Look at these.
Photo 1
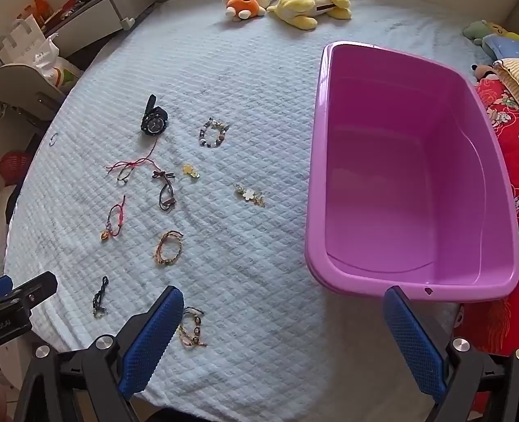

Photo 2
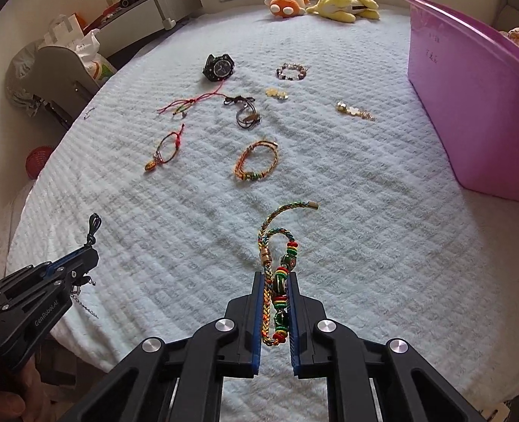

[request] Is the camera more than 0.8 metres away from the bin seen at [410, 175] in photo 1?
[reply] No
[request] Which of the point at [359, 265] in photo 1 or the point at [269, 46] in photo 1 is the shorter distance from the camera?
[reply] The point at [359, 265] in photo 1
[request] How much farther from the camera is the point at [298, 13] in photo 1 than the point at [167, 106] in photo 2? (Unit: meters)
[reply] 0.157 metres
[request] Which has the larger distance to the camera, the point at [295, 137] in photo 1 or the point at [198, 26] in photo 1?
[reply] The point at [198, 26] in photo 1
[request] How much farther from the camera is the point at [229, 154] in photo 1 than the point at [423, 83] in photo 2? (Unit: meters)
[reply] 0.203 metres
